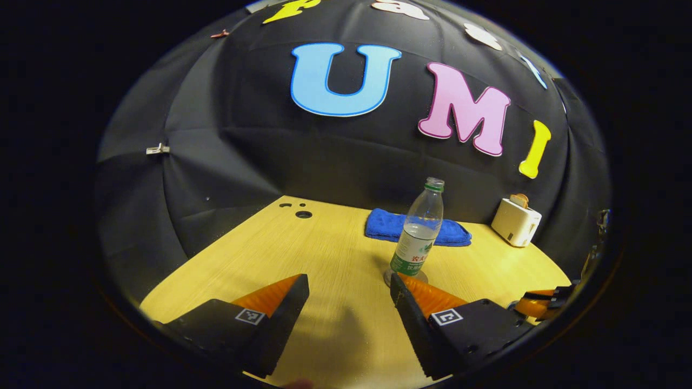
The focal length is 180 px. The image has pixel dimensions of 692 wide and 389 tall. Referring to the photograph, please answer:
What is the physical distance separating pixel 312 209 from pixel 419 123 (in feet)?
1.44

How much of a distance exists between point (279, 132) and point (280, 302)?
512 millimetres

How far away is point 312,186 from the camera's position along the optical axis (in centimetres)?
56.2

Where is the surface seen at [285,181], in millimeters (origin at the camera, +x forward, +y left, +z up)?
(563, 207, 62)

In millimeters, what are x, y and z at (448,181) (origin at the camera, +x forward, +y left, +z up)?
(486, -331, 57)

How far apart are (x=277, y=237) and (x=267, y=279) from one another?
0.14 m

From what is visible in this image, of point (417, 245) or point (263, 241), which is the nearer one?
point (417, 245)

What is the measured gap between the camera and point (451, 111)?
0.37m

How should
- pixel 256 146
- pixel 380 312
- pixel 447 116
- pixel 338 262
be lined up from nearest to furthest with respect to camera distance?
1. pixel 380 312
2. pixel 338 262
3. pixel 447 116
4. pixel 256 146

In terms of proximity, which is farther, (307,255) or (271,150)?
(271,150)

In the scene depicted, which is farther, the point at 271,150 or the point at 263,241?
the point at 271,150

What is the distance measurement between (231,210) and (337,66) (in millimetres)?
661

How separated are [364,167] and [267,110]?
365mm

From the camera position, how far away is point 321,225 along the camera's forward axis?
45.8 cm

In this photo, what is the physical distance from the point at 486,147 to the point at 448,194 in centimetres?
23.4

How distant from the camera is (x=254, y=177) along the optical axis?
55.0 centimetres

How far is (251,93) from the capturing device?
0.40 m

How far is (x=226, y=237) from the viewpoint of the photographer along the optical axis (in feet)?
1.09

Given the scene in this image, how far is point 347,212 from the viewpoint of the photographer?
55.4cm

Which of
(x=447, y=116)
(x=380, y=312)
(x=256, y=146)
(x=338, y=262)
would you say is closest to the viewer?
(x=380, y=312)

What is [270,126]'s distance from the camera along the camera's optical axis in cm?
45.8

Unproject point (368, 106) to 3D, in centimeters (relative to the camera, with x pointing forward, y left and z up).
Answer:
(40.2, -6.3, 27.8)

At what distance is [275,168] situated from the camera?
0.54 metres
